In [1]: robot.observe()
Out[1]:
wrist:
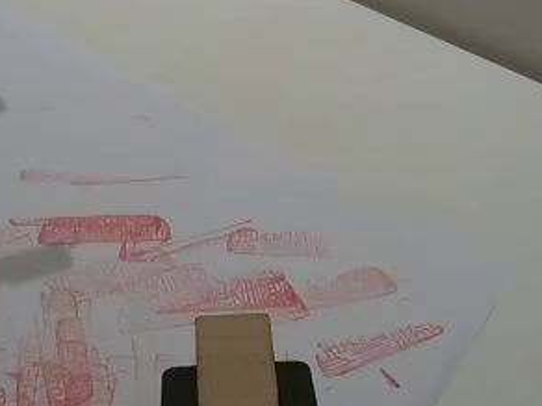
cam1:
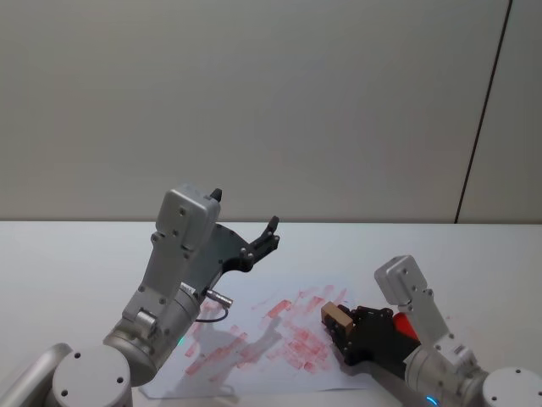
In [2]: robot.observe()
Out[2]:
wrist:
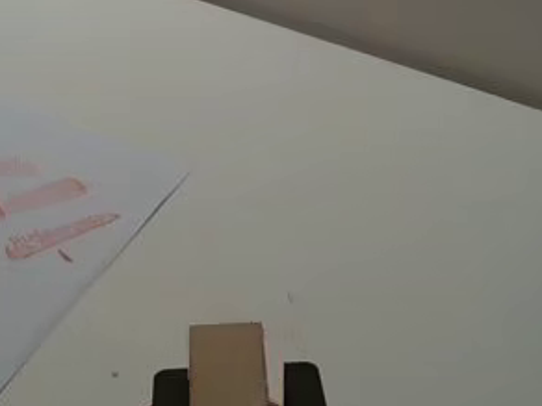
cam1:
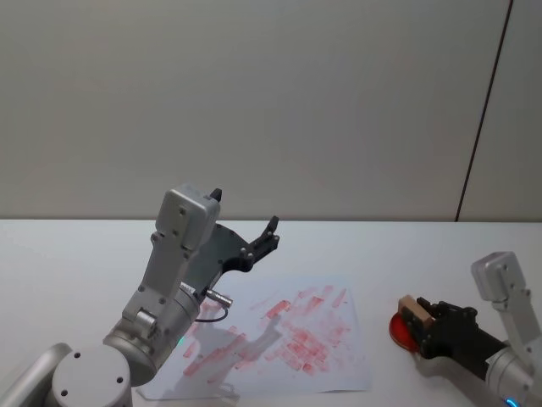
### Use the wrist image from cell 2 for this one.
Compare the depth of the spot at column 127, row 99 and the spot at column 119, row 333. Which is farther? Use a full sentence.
Comparing how far the spot at column 127, row 99 and the spot at column 119, row 333 are from the camera, the farther is the spot at column 127, row 99.

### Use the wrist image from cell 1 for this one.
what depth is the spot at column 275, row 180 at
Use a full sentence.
The distance from the camera to the spot at column 275, row 180 is 26 cm.

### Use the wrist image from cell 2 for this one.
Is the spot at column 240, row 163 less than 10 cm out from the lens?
No

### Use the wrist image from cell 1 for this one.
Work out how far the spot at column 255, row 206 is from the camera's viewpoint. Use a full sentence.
The spot at column 255, row 206 lies at roughly 25 cm from the camera.

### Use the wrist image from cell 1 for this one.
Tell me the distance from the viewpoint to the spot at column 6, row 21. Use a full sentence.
The spot at column 6, row 21 is at a depth of 32 cm.

